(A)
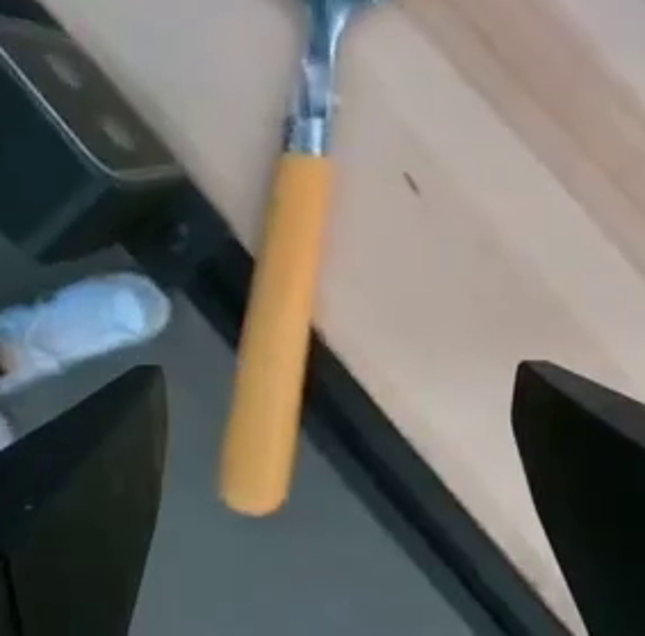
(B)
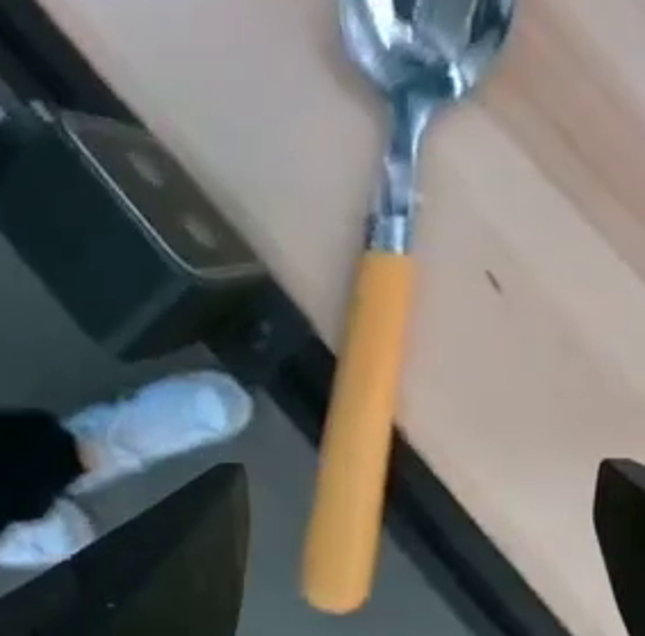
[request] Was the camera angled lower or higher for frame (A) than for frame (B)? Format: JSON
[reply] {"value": "lower"}
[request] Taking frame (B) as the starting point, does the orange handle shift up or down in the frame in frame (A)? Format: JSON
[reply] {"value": "up"}
